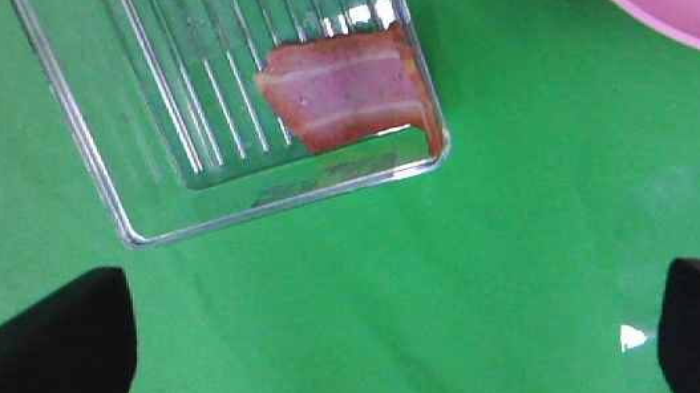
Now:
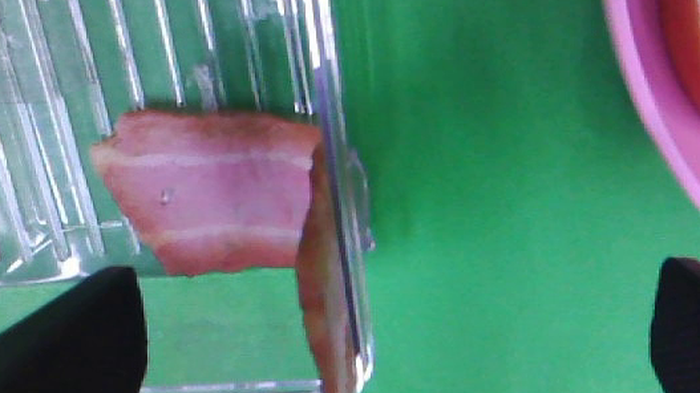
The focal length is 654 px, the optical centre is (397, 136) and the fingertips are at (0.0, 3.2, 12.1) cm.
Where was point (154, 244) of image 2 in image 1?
[300, 134]
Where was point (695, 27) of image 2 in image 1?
out of view
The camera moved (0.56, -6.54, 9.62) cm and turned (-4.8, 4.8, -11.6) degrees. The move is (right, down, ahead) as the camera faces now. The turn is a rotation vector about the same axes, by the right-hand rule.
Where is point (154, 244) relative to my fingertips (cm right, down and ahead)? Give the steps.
In image 1: (300, 134)
Lens distortion: small
Without the rotation = (300, 134) rotated by (4.8, -4.8, 11.6) degrees = (251, 53)
Parallax in y = 53 − 244 = -191 px
Pixels from centre = 53 − 136 = -83 px
Depth = (focal length × move down − pixels from centre × move ahead) ÷ parallax = (654 × (-6.54) − (-83) × 9.62) ÷ (-191) = (-4277.16 − (-798.46)) ÷ (-191) = -3478.7 ÷ (-191) = 18.2 cm
Right of the camera = (x − centre x) × depth ÷ focal length = (154 − 397) × 18.2 ÷ 654 = -6.8 cm
Down from the camera = (y − centre y) × depth ÷ focal length = (244 − 136) × 18.2 ÷ 654 = 3.0 cm
From the fingertips = (right, down, depth) − fingertips = (-6.8, 3.0, 18.2) − (0.0, 3.2, 12.1) = (-6.8, -0.2, 6.1) cm
Between the fingers? no
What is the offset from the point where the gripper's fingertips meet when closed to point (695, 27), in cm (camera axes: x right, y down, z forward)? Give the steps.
In image 1: out of view, so can't triangulate
Depth ≈ 14.1 cm
Right of the camera = (x − centre x) × depth ÷ focal length = (695 − 397) × 14.1 ÷ 654 = 6.4 cm
Down from the camera = (y − centre y) × depth ÷ focal length = (27 − 136) × 14.1 ÷ 654 = -2.3 cm
From the fingertips = (right, down, depth) − fingertips = (6.4, -2.3, 14.1) − (0.0, 3.2, 12.1) = (6.4, -5.5, 2.0) cm
Between the fingers? no
